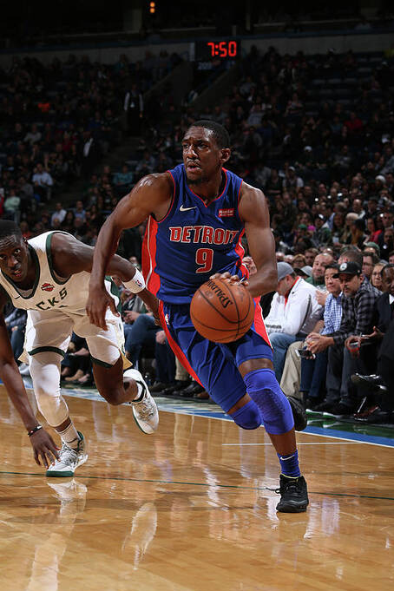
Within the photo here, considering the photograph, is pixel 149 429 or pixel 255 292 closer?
pixel 255 292

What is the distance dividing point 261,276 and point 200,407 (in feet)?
15.3

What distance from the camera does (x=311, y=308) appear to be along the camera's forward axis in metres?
8.56

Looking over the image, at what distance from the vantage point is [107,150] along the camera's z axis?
21.9 metres

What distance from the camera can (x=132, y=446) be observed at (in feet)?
20.1

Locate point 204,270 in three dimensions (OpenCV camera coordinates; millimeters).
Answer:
(36, -124, 4394)

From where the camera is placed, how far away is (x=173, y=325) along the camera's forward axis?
14.7 feet

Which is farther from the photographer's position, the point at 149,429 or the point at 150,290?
the point at 149,429

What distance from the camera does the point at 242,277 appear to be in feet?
14.8

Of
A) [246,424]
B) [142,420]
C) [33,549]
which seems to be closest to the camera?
[33,549]

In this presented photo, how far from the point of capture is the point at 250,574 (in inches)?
125

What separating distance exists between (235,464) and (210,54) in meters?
18.7

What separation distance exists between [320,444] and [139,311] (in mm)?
4485

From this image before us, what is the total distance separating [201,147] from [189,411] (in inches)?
171

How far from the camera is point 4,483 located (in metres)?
4.83

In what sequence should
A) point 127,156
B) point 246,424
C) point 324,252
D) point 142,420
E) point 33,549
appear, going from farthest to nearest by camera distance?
point 127,156 → point 324,252 → point 142,420 → point 246,424 → point 33,549

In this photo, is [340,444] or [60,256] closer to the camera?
[60,256]

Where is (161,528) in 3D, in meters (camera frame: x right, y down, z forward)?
(-0.15, 1.01, 3.87)

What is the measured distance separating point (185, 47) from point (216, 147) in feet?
68.3

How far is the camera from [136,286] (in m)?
5.17

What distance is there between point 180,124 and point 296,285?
42.4ft

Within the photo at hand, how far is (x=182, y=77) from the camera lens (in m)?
23.5

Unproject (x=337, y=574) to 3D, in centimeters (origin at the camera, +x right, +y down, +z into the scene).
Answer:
(50, 99, 317)
